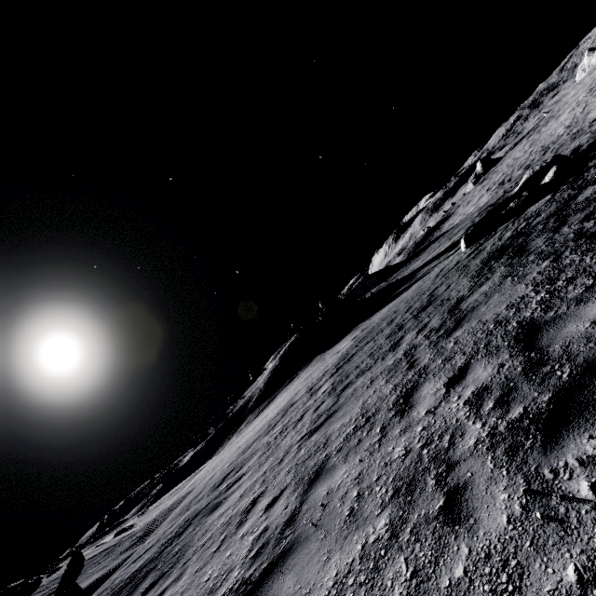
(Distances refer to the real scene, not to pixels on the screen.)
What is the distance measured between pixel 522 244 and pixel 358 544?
8944 millimetres

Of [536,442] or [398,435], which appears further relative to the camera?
[398,435]

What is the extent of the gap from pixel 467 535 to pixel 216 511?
8105 millimetres

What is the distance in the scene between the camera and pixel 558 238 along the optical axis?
6.80 metres

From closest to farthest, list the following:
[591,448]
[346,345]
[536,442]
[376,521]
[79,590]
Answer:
[591,448] → [536,442] → [376,521] → [79,590] → [346,345]

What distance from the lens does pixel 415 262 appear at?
38.3 meters

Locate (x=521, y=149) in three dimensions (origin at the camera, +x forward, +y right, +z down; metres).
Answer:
(67.88, 51.01, -33.83)

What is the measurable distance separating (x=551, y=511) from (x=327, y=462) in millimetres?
3951

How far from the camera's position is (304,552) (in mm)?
3689

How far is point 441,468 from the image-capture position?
10.5ft

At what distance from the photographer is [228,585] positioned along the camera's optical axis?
435cm

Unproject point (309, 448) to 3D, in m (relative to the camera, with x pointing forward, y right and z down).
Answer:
(6.88, 0.27, 3.47)

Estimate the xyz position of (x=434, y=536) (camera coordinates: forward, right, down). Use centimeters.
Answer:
(257, 118, 206)

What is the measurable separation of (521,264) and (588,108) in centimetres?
4883

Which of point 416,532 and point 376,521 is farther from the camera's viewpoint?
point 376,521

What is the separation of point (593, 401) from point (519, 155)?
8104cm

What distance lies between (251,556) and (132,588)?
565 cm

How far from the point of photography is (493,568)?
204 centimetres

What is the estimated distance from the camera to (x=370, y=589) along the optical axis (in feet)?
8.51

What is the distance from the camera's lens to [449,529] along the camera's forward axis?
8.30 feet

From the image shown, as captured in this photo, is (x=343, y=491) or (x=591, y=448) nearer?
(x=591, y=448)

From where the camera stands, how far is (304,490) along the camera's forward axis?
5.21 metres

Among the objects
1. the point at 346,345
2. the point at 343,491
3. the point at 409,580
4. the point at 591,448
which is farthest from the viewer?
the point at 346,345
